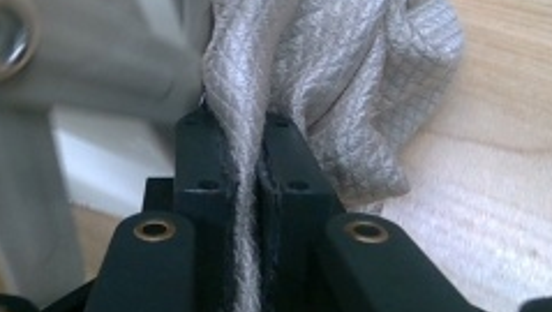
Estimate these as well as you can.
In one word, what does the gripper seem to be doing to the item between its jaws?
Holding
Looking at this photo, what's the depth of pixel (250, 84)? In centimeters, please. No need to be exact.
Roughly 10 cm
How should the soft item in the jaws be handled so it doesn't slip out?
Keep the jaws closed firmly on the fabric while moving it slowly.
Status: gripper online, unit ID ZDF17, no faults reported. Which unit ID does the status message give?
The unit ID is ZDF17.
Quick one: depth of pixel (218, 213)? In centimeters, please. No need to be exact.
Roughly 8 cm
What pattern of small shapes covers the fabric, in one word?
Diamonds
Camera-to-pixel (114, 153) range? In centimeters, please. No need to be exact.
Roughly 14 cm
